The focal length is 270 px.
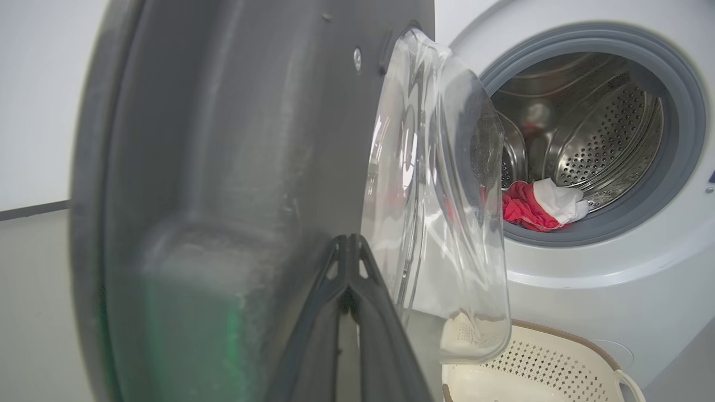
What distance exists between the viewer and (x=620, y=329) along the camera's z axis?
45.4cm

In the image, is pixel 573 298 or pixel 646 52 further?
pixel 573 298

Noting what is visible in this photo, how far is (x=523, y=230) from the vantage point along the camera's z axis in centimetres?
48.0

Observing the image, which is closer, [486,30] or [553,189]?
[486,30]

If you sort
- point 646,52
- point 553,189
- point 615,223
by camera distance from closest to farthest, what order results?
point 646,52 → point 615,223 → point 553,189

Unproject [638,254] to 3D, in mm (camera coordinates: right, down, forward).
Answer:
(448, 99, 410)

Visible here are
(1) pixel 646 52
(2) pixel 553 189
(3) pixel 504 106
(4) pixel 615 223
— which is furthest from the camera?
(3) pixel 504 106

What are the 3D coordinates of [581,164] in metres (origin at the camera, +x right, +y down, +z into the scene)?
(0.575, -0.073, 0.678)

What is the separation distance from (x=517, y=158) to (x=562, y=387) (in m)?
0.540

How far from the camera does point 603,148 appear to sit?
0.641 m

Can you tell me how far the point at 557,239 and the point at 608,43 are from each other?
0.998 feet

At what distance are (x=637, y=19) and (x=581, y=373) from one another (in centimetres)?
58.0

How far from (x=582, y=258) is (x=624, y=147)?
0.371 meters

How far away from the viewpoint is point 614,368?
42.8 cm

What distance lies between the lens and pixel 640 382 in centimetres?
47.5

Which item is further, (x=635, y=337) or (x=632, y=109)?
(x=632, y=109)

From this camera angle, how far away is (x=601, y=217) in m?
0.443

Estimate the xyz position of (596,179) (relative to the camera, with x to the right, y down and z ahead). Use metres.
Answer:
(0.604, -0.034, 0.663)

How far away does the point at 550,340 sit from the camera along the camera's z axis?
19.50 inches

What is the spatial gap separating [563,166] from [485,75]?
474 millimetres

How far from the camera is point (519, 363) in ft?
1.756

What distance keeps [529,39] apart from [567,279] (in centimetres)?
40.6

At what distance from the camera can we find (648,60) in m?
0.312
